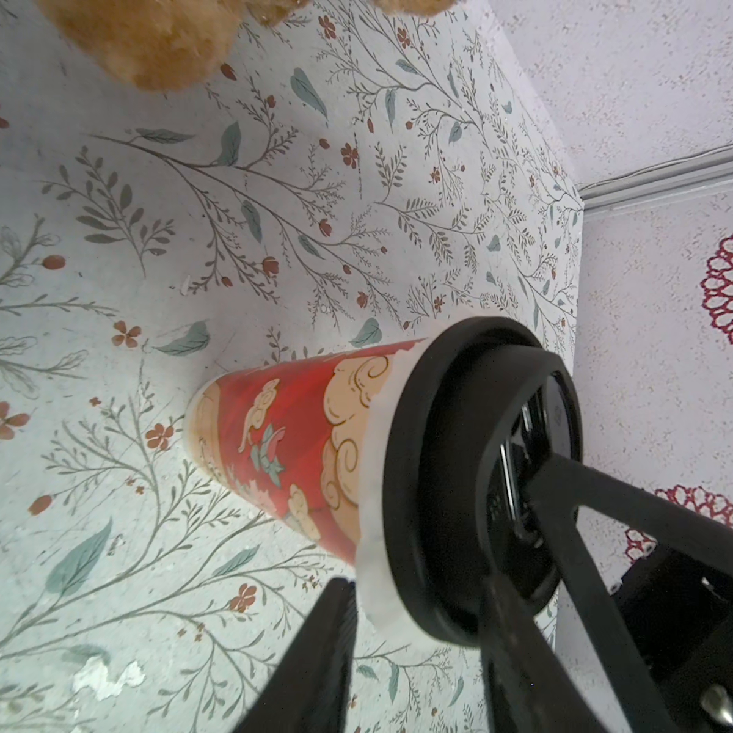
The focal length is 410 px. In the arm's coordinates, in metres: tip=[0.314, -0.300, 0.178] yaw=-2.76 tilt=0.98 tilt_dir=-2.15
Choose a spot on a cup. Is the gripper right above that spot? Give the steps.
Cup: at (281, 444)
Where the gripper would land: (158, 478)
Offset right in the picture: about 0.007 m
Offset up in the picture: about 0.024 m
Picture right, in the arm's axes = (cos(yaw), sin(yaw)) = (cos(-2.76), sin(-2.76)) = (-0.928, -0.372)
Picture up, in the arm's axes = (-sin(yaw), cos(yaw)) = (0.372, -0.928)
Move = offset right * picture right + offset up * picture up = 0.007 * (-0.928, -0.372) + 0.024 * (0.372, -0.928) = (0.002, -0.025) m
Target = tip + move = (0.314, -0.300) + (0.002, -0.025) = (0.316, -0.325) m
Length of the move = sqrt(0.002^2 + (-0.025)^2) = 0.025 m
Lined up (within 0.02 m)? 0.025 >= 0.02, so no
